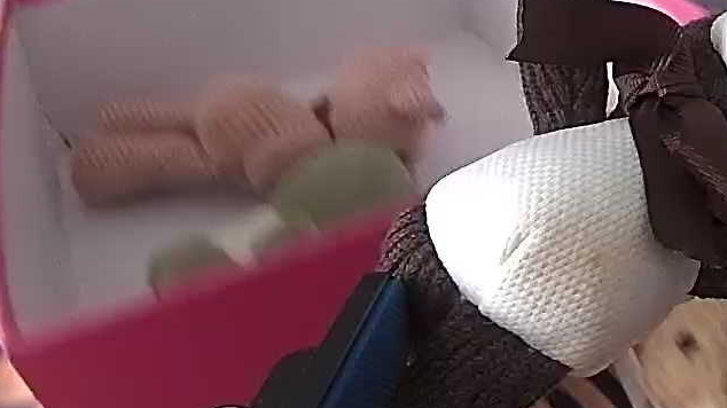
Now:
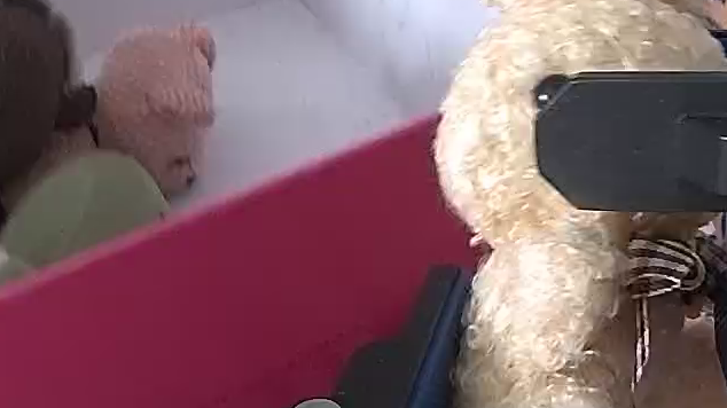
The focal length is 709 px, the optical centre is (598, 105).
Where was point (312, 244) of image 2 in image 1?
hidden
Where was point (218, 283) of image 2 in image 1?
hidden
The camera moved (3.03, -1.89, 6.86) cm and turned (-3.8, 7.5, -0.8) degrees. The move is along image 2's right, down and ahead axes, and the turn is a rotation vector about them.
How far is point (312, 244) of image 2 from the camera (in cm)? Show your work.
Same point in image 1: hidden, so can't triangulate
Depth: about 16.7 cm
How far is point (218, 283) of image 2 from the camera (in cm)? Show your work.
Same point in image 1: hidden, so can't triangulate
Depth: about 14.8 cm
